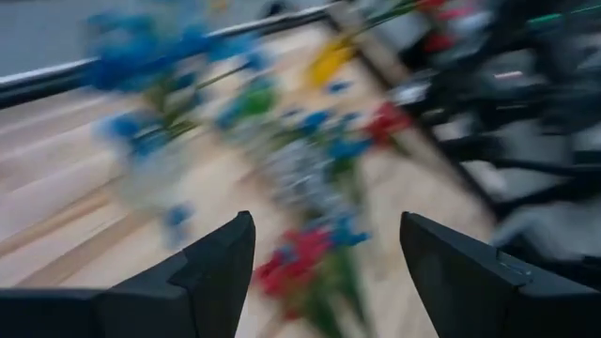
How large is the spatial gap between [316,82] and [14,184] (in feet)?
1.768

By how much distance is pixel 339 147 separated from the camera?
1.718ft

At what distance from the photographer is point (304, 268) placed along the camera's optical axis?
44.0 centimetres

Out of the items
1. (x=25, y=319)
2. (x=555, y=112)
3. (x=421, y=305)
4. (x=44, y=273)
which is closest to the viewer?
(x=25, y=319)

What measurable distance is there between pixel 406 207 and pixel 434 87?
0.332 meters

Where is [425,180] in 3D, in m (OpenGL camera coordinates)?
(0.295, -0.022, -0.729)

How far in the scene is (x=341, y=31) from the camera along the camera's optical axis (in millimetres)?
832

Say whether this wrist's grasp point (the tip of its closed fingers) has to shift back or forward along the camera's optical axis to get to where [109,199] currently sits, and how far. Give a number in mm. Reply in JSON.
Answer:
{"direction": "forward", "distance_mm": 255}

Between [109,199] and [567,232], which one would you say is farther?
[567,232]

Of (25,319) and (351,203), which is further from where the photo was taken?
(351,203)

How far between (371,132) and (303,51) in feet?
0.817

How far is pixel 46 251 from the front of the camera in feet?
1.026

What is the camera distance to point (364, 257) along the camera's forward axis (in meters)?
0.527

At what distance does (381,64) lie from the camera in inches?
33.97

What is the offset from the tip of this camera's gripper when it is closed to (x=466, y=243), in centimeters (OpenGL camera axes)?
(3.2, 0.0, 3.1)

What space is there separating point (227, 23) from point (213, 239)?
0.634 metres

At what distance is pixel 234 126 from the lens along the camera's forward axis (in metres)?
0.511

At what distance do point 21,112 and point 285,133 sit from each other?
0.360 meters

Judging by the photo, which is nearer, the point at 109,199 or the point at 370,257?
the point at 109,199

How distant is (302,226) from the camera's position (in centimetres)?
49.1

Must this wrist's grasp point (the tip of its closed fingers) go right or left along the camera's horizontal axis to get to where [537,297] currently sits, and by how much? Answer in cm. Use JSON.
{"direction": "right", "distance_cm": 3.1}

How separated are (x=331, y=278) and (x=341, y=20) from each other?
0.691m

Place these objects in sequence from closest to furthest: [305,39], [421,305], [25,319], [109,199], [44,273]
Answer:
[25,319]
[44,273]
[109,199]
[421,305]
[305,39]

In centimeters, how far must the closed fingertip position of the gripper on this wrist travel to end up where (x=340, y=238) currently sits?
39.0

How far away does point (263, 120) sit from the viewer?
531 mm

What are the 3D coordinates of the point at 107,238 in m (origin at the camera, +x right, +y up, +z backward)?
(-0.224, -0.076, -0.346)

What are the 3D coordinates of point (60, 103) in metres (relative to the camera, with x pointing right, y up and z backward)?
(-0.309, 0.087, -0.384)
